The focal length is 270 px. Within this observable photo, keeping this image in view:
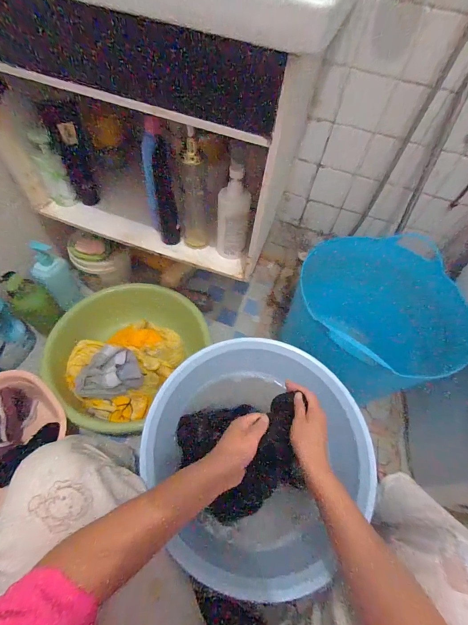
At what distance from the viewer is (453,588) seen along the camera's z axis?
290mm

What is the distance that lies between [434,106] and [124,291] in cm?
89.0

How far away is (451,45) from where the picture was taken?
53.0 centimetres

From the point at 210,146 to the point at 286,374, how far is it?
464mm

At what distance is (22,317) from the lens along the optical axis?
0.743m

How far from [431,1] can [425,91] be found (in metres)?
0.137

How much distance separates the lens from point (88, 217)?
2.375ft

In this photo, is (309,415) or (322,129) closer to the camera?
(309,415)

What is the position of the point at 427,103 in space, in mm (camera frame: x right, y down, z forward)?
(422, -454, 598)

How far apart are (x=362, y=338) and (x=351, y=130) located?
58.4 cm

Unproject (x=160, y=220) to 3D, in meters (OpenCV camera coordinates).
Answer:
(-0.171, -0.214, 0.636)

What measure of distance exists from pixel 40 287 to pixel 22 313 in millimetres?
85

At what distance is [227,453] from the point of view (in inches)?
14.51

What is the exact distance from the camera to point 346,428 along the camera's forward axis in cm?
50.2

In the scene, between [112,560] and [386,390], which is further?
[386,390]

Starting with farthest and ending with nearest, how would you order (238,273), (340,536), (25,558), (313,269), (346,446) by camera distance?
1. (313,269)
2. (238,273)
3. (346,446)
4. (340,536)
5. (25,558)

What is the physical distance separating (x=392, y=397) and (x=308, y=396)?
51.3 cm

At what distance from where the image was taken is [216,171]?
1.715 ft

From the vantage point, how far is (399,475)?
46.7 centimetres

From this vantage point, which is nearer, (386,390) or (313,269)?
(386,390)

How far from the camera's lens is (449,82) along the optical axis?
576mm

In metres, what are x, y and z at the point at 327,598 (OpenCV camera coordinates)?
(0.122, 0.371, 0.357)

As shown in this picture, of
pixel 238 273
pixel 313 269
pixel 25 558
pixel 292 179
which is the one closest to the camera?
pixel 25 558
